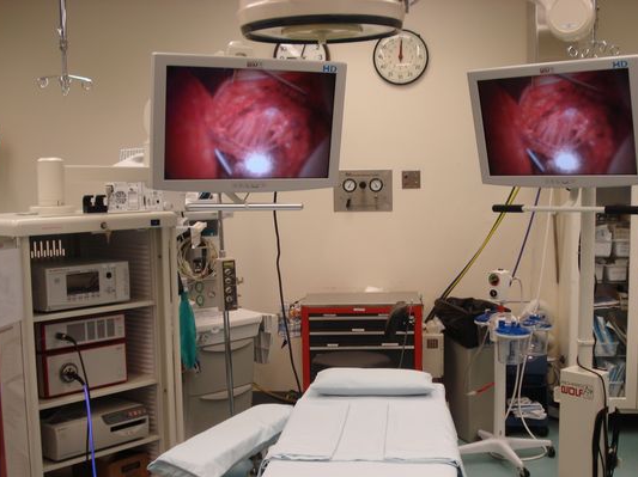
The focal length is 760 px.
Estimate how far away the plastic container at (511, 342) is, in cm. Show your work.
Endpoints: (513, 319), (513, 365)
Physical size ≈ 22.0 cm
Size in the image = 365 − 319 = 46 px
Depth = focal length × physical size / size in the image = 760 × 22.0 / 46 = 363.5 cm
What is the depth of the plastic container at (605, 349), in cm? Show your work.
Endpoints: (594, 348), (616, 348)
Physical size ≈ 12.9 cm
Size in the image = 616 − 594 = 22 px
Depth = focal length × physical size / size in the image = 760 × 12.9 / 22 = 445.6 cm
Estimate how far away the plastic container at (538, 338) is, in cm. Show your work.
Endpoints: (534, 313), (541, 356)
Physical size ≈ 24.9 cm
Size in the image = √((541 − 534)² + (356 − 313)²) = 44 px
Depth = focal length × physical size / size in the image = 760 × 24.9 / 44 = 430.1 cm
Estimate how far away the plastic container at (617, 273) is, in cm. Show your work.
Endpoints: (605, 272), (627, 272)
Physical size ≈ 12.6 cm
Size in the image = 627 − 605 = 22 px
Depth = focal length × physical size / size in the image = 760 × 12.6 / 22 = 435.3 cm
